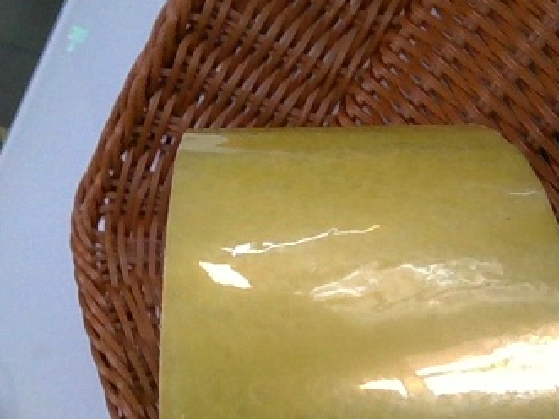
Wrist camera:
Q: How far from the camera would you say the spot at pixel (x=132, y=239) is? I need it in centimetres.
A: Looks like 25.0 cm.
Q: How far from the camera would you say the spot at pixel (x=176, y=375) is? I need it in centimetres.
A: Looks like 7.0 cm.
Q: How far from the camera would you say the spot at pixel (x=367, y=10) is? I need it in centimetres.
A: Looks like 21.5 cm.
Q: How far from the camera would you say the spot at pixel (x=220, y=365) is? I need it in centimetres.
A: Looks like 7.0 cm.
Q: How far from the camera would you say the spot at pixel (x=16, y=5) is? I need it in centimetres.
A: Looks like 109.9 cm.
